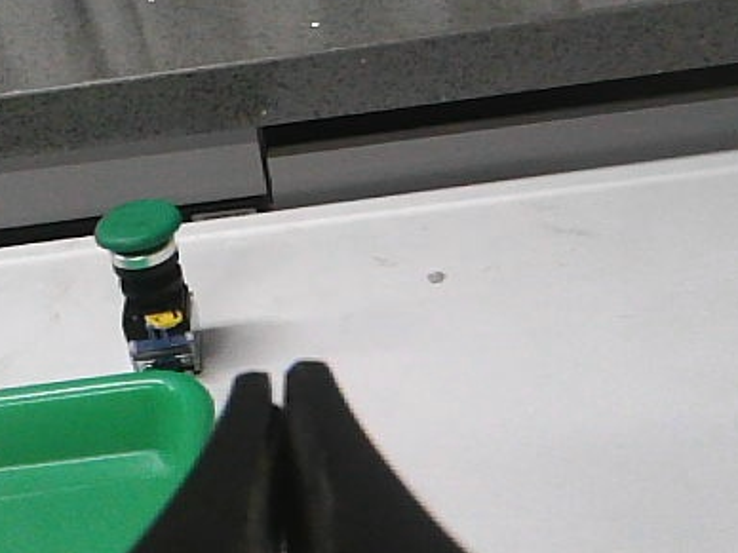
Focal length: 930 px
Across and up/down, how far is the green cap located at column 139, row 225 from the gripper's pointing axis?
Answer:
left by 2.5 in; down by 3.5 in
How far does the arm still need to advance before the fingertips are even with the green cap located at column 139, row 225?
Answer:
10.9 in
